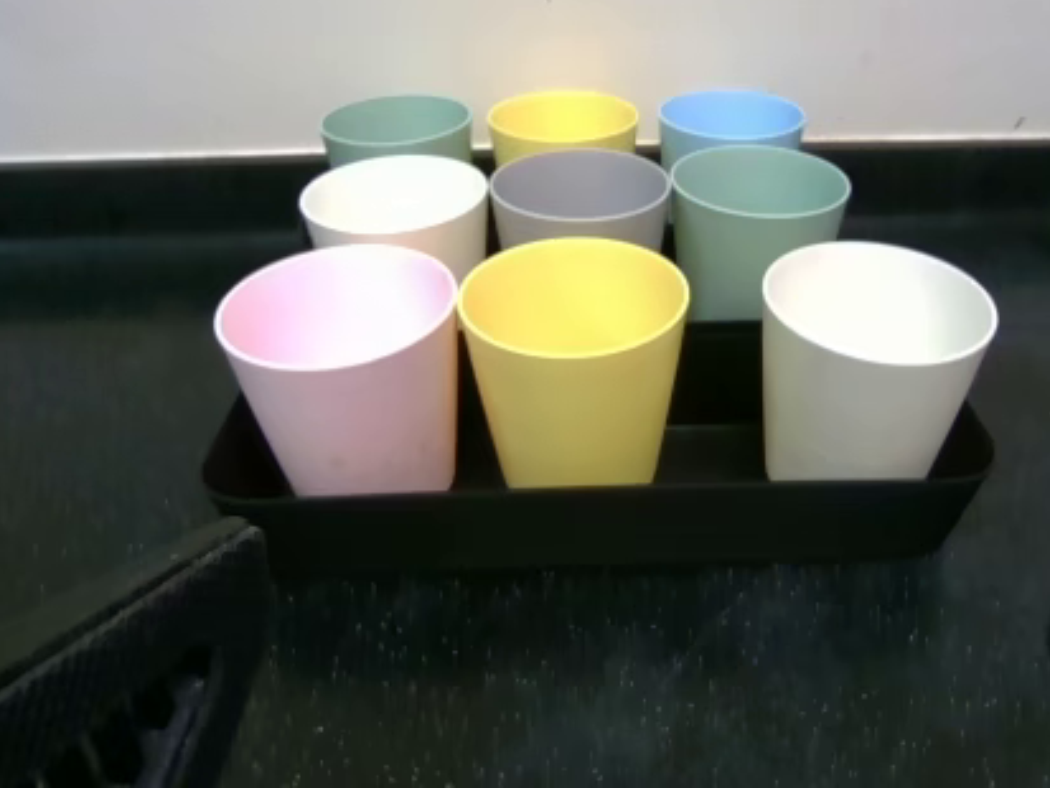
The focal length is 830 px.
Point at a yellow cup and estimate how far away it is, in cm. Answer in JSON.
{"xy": [570, 301], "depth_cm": 31.1}
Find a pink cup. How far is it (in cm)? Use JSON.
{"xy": [334, 326], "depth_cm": 29.6}
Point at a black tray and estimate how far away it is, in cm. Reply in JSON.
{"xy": [713, 517], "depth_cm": 27.3}
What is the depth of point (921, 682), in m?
0.251
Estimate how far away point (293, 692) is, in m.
0.247
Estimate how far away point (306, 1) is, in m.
0.433
